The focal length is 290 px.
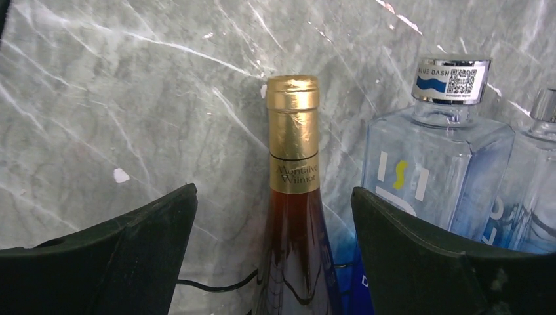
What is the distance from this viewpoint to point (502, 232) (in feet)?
0.682

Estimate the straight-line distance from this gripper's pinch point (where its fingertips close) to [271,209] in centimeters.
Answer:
2.6

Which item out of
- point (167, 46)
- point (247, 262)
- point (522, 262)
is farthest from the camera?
point (247, 262)

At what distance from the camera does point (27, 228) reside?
17.6 centimetres

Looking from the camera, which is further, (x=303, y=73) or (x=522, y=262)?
(x=303, y=73)

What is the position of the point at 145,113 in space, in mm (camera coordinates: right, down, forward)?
(-83, -26, 171)

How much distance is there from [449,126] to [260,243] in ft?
0.513

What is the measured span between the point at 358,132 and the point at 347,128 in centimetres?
1.1

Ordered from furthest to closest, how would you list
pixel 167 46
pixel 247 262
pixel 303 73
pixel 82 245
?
pixel 247 262 → pixel 303 73 → pixel 167 46 → pixel 82 245

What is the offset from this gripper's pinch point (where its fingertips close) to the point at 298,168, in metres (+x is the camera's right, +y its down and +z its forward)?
(0.014, -0.012, 0.005)

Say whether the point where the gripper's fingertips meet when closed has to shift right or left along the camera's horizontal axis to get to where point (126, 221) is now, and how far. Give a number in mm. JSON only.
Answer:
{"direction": "left", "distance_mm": 46}

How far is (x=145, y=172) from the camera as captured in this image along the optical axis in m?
0.183

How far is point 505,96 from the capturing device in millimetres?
238

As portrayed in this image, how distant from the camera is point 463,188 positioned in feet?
0.457

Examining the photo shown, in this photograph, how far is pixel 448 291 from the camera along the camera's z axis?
0.061 m

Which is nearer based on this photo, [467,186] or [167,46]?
[467,186]

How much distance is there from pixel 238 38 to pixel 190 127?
6.3 centimetres

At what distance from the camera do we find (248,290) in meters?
0.238

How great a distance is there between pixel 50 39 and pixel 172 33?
0.199 feet

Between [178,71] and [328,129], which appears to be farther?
[328,129]

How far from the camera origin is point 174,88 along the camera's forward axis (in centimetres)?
17.0

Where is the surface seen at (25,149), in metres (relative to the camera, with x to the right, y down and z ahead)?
(-0.148, -0.004, 0.162)

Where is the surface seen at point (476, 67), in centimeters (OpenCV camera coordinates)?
(9.0, -4.1, 13.1)

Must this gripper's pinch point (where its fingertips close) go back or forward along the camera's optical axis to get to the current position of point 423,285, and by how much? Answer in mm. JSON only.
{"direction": "back", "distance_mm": 78}

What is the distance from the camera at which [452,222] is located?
146 mm

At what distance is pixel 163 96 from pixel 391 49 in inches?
6.08

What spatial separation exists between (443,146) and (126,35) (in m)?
0.177
